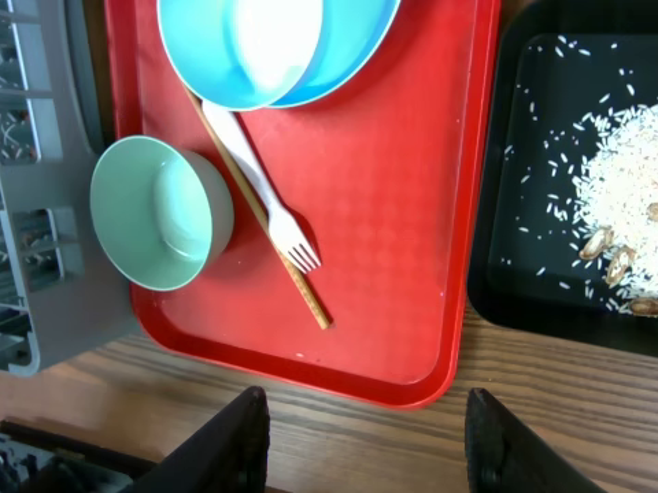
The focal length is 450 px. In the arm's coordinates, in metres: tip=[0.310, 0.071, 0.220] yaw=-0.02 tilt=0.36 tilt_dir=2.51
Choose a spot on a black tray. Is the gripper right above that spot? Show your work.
Black tray: at (521, 300)
Going straight down, the gripper lands at: (465, 229)
Gap right in the image ≈ 0.040 m
Gap up in the image ≈ -0.048 m
Image right, in the arm's axes = (cos(yaw), sin(yaw)) = (cos(-0.02), sin(-0.02)) = (1.000, -0.020)
Image up, in the arm's axes = (-sin(yaw), cos(yaw)) = (0.020, 1.000)
Move = gap right · image right + gap up · image up = 0.040 · (1.000, -0.020) + (-0.048) · (0.020, 1.000) = (0.039, -0.049) m
Goal = tip + move = (0.310, 0.071) + (0.039, -0.049) = (0.349, 0.022) m
Length of the move = √(0.039² + (-0.049)²) = 0.063 m
Lined up (within 0.02 m)? 0.063 ≥ 0.02, so no
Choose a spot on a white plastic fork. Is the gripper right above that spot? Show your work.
White plastic fork: at (285, 234)
Going straight down, the gripper lands at: (465, 229)
Gap right in the image ≈ -0.136 m
Gap up in the image ≈ -0.014 m
Image right, in the arm's axes = (cos(yaw), sin(yaw)) = (cos(-0.02), sin(-0.02)) = (1.000, -0.020)
Image up, in the arm's axes = (-sin(yaw), cos(yaw)) = (0.020, 1.000)
Move = gap right · image right + gap up · image up = -0.136 · (1.000, -0.020) + (-0.014) · (0.020, 1.000) = (-0.136, -0.011) m
Goal = tip + move = (0.310, 0.071) + (-0.136, -0.011) = (0.174, 0.060) m
Length of the move = √((-0.136)² + (-0.011)²) = 0.136 m
Lined up (within 0.02 m)? 0.136 ≥ 0.02, so no
